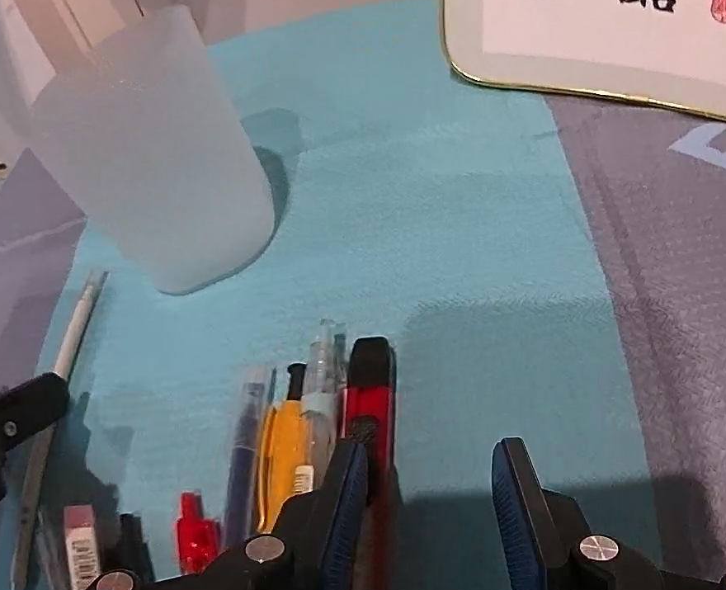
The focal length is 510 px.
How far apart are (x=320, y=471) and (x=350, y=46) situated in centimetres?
26.3

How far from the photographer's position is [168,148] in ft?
0.510

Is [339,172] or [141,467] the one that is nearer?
[141,467]

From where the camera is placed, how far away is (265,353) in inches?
7.01

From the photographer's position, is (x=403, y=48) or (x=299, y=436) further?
(x=403, y=48)

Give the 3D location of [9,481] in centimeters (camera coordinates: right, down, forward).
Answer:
(-16.3, 7.9, 17.8)

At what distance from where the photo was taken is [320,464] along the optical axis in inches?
5.56

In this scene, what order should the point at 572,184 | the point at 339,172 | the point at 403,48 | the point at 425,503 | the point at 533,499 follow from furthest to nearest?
the point at 403,48 → the point at 339,172 → the point at 572,184 → the point at 425,503 → the point at 533,499

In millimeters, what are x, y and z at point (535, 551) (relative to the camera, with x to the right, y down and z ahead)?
(27, 42, 72)

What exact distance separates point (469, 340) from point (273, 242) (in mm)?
95

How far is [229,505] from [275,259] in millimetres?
99

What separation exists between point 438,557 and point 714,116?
220 mm

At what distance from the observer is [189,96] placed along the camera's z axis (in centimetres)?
15.3

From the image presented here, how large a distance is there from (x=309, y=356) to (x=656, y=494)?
11.4cm

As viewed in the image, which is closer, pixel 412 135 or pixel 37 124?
pixel 37 124

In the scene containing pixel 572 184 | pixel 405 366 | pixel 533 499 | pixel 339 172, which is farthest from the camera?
pixel 339 172

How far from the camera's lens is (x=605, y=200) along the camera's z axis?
0.577ft

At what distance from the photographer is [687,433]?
4.74 inches

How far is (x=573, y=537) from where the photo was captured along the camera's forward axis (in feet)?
0.247

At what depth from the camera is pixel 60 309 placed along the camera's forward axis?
22.9 cm

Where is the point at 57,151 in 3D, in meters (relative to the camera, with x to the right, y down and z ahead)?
(-0.103, -0.048, 0.143)

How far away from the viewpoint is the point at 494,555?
11.9 centimetres

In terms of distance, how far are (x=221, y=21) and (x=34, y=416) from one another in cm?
55.7
